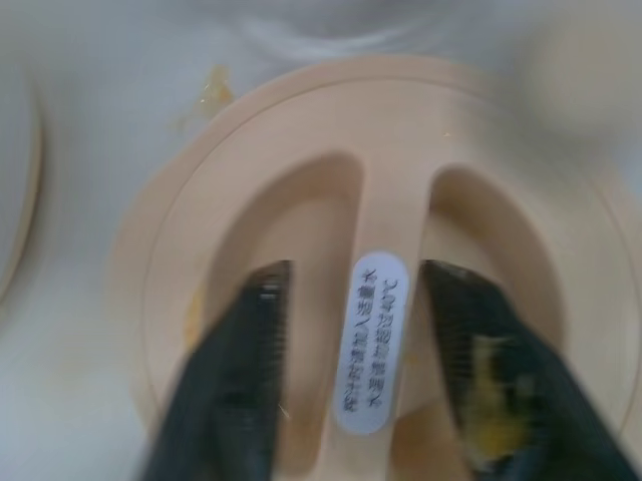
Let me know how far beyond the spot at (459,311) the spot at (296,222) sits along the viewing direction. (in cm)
2.9
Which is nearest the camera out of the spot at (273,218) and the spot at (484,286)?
spot at (484,286)
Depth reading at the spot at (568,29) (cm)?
9.3
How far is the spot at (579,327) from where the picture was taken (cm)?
8.8
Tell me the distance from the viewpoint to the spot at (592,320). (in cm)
8.9
